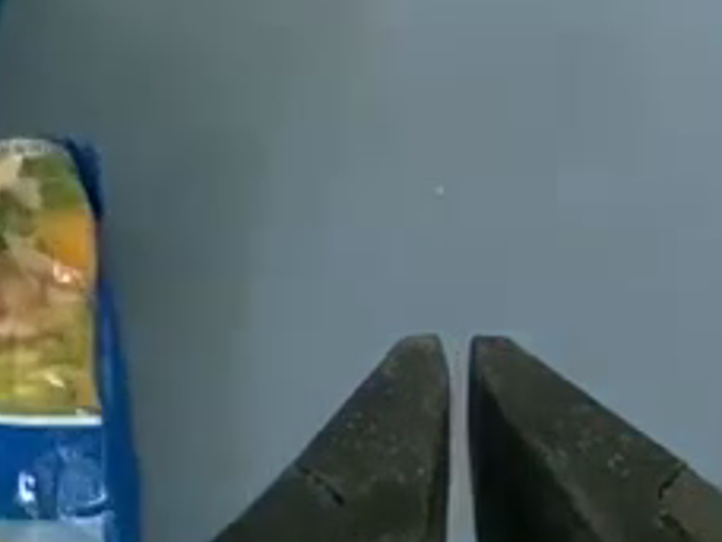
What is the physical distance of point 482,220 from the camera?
0.675 ft

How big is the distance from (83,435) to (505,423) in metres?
0.10

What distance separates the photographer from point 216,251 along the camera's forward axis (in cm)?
20.7

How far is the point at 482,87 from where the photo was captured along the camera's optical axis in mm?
221

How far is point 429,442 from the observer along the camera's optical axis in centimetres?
8.0

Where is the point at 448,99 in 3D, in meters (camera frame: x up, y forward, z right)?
(0.037, 0.221, 0.019)

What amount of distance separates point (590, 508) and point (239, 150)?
0.16 metres

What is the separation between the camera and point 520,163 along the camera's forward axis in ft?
0.69

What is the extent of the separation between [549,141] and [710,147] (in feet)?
0.11

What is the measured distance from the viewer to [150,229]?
0.690 feet

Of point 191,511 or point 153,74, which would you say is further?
point 153,74

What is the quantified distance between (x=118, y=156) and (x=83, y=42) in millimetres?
35

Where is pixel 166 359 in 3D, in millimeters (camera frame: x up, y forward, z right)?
(-16, 196, -37)

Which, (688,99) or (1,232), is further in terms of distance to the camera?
(688,99)

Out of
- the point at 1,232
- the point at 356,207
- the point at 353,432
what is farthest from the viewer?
the point at 356,207

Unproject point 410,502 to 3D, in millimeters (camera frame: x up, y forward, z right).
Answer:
(-15, 70, 3)

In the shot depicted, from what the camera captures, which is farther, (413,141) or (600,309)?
(413,141)

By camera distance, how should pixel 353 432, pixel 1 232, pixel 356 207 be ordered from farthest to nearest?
pixel 356 207, pixel 1 232, pixel 353 432

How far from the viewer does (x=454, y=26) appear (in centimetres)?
23.0

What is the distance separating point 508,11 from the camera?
231 mm

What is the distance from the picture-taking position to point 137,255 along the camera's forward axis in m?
0.21

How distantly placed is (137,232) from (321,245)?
3.8cm

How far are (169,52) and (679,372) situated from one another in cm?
13.0
